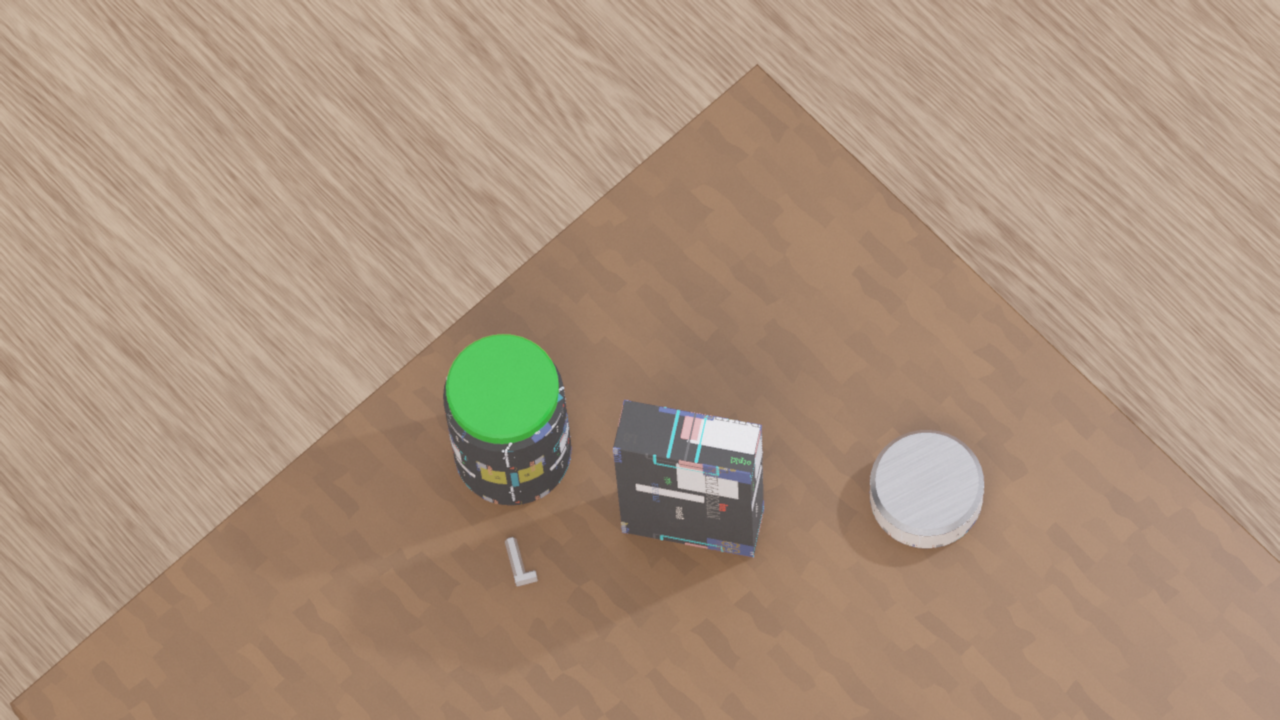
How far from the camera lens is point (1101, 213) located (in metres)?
4.616

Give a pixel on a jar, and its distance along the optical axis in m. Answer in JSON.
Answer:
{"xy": [507, 420], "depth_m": 3.494}

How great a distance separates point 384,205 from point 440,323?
137 mm

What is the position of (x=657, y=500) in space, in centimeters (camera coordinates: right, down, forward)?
(1.3, 10.4, 352.3)

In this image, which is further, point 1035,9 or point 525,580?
point 1035,9

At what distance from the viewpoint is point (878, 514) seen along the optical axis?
358.0 centimetres

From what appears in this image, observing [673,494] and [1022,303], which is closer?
[673,494]

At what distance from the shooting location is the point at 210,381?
458.2cm

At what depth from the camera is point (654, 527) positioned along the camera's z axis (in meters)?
3.579

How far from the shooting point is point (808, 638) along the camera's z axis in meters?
3.568

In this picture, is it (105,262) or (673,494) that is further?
(105,262)

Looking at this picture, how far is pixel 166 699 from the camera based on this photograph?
3.568 m

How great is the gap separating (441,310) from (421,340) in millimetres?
36

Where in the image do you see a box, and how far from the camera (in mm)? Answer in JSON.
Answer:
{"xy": [689, 477], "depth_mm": 3464}

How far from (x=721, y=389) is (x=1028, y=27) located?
3.770ft

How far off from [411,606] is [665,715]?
210 millimetres

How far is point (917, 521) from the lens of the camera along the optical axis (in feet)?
11.690

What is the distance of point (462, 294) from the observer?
460.7cm

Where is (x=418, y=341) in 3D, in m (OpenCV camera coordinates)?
(-0.213, -0.018, 4.590)
